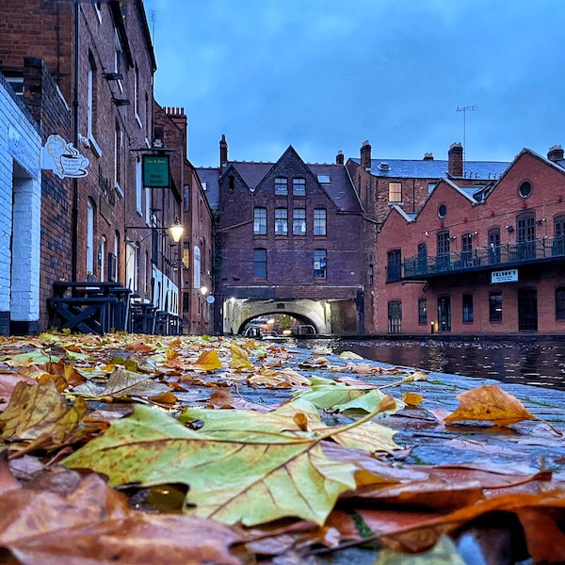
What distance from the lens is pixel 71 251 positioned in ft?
33.5

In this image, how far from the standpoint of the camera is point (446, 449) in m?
1.42

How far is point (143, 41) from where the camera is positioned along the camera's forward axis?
2067 centimetres

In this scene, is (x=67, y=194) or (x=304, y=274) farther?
(x=304, y=274)

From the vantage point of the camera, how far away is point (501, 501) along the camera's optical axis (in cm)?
73

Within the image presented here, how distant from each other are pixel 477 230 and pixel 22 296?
2871cm

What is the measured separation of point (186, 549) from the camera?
57 centimetres

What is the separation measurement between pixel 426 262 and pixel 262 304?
1478 cm

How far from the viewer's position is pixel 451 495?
32.6 inches

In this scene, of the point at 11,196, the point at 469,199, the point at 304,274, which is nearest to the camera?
the point at 11,196

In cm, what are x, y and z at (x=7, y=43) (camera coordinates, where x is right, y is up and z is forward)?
(-464, 402, 955)

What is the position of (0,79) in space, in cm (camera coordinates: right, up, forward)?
(-325, 234, 654)

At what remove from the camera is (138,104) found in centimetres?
1962

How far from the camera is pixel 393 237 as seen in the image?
3881cm

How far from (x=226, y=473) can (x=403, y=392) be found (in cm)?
229

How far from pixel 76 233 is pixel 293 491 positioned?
10275mm

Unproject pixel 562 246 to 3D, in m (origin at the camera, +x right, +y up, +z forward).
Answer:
(13.34, 1.73, 26.98)

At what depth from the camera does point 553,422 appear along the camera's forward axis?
207 cm

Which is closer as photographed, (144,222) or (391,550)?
(391,550)

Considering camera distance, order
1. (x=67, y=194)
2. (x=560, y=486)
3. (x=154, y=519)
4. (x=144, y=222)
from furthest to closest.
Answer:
(x=144, y=222), (x=67, y=194), (x=560, y=486), (x=154, y=519)

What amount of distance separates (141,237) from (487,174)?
33490 millimetres

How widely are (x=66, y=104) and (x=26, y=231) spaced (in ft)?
10.4

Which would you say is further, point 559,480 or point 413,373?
point 413,373
